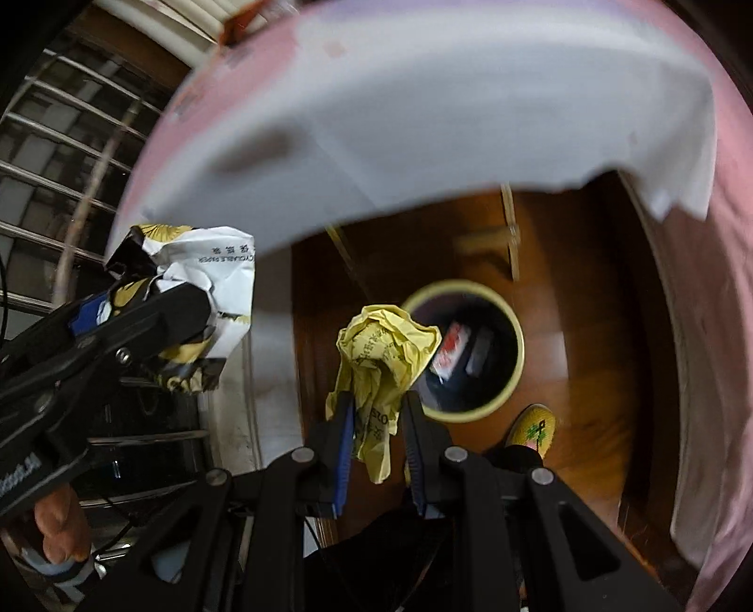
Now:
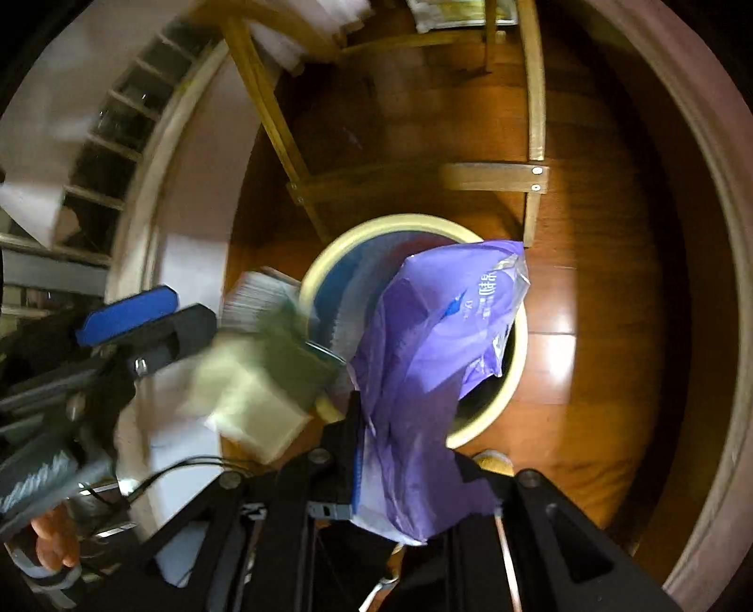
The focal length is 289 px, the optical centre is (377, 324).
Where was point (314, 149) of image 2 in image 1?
[341, 228]
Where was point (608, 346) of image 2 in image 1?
[587, 333]
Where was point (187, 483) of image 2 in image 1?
hidden
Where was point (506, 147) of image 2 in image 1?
[487, 206]
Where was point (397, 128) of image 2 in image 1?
hidden
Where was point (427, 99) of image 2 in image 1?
hidden
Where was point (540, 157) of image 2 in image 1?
[513, 220]
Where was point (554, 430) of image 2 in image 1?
[562, 401]
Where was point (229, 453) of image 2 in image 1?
hidden
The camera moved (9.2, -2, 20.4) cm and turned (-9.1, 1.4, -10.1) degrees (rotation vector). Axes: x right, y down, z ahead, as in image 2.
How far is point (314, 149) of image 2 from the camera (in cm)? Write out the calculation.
Match in image 1: (341, 228)
Lens distortion: too large to triangulate
Depth: about 62.3 cm
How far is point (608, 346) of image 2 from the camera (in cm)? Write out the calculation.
Match in image 1: (587, 333)
Lens distortion: too large to triangulate
Depth: about 39.4 cm
